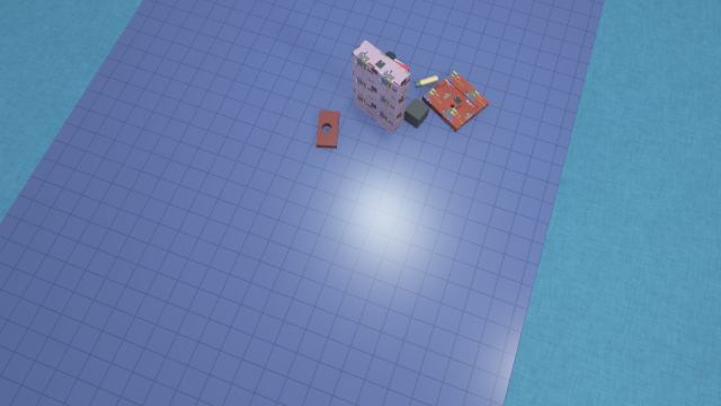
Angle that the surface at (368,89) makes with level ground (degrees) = 90°
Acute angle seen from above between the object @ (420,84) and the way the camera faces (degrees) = 72°
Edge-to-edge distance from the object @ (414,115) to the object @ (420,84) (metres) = 0.04 m
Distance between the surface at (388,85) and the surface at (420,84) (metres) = 0.20 m
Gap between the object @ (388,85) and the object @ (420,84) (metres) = 0.08 m
